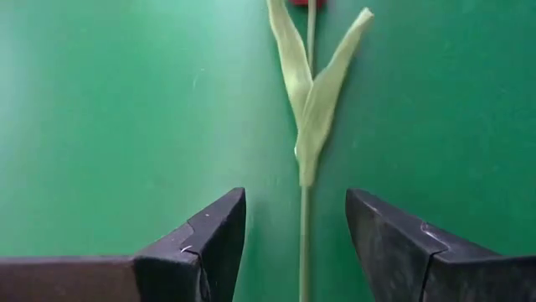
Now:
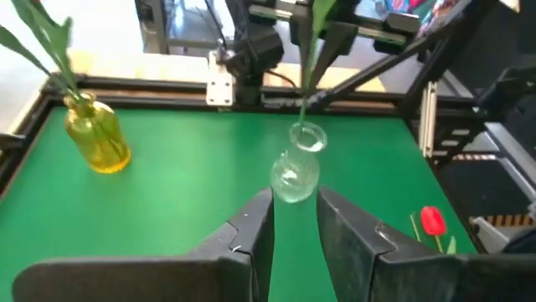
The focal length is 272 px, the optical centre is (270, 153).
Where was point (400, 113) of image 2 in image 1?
out of view
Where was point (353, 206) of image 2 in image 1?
on the gripper
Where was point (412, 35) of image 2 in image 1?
moved
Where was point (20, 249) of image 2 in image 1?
out of view
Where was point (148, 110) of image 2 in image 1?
out of view
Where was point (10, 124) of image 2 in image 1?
out of view
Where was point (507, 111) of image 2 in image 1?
out of view
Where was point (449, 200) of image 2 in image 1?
out of view
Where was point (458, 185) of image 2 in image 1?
out of view
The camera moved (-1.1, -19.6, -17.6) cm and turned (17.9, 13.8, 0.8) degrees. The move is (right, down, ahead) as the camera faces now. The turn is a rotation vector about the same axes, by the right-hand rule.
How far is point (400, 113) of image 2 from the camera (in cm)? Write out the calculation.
Same point in image 1: out of view, so can't triangulate
Estimated depth ≈ 61.9 cm
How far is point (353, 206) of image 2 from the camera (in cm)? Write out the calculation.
Same point in image 1: it moves with the camera, so can't triangulate
Estimated depth ≈ 8.4 cm
